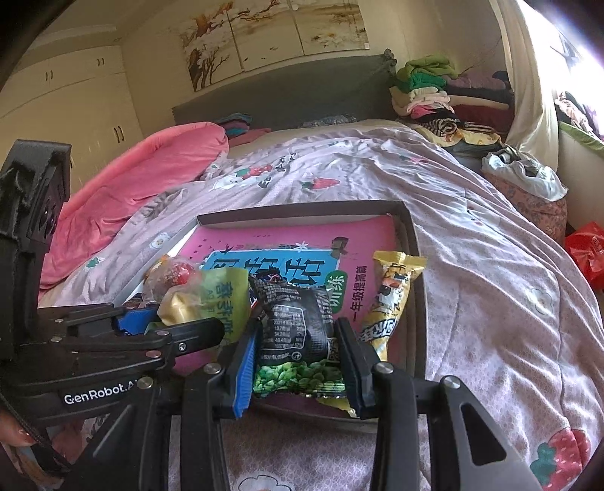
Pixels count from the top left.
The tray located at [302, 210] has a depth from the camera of 28.8 cm.
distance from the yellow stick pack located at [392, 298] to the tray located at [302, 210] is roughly 19.3 cm
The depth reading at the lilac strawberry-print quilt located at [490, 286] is 14.3 cm.
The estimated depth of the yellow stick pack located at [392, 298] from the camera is 12.3 cm.
